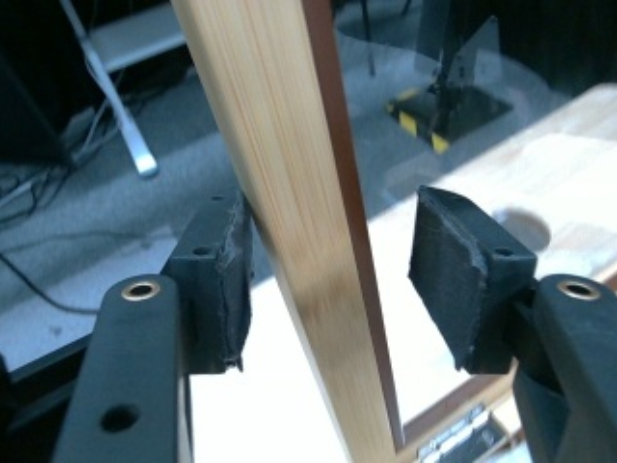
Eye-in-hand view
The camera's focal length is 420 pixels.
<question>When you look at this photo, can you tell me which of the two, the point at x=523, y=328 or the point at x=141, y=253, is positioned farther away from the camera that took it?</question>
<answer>the point at x=141, y=253</answer>
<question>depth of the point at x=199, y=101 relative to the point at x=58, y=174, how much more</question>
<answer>0.25 metres</answer>
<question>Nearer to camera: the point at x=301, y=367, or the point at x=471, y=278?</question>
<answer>the point at x=471, y=278</answer>
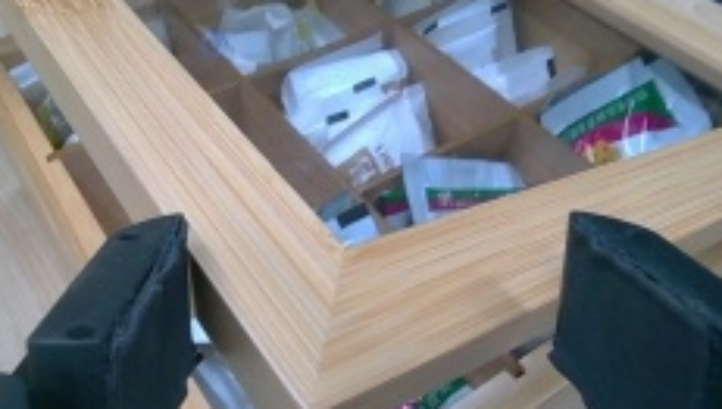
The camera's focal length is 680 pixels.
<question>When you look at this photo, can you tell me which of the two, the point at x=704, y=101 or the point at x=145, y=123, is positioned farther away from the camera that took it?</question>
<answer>the point at x=704, y=101</answer>
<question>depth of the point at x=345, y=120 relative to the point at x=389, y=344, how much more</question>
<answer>0.16 metres</answer>
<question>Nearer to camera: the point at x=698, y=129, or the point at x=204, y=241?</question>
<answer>the point at x=204, y=241</answer>
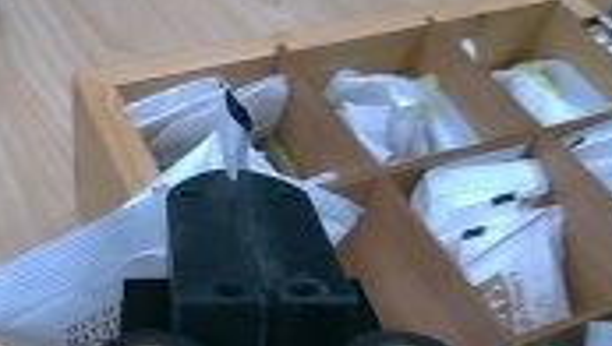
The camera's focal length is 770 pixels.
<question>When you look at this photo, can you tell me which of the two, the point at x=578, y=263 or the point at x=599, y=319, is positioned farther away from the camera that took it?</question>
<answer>the point at x=578, y=263</answer>
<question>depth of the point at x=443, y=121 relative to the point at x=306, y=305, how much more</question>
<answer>0.24 metres</answer>
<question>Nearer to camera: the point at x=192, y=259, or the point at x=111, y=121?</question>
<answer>the point at x=192, y=259</answer>
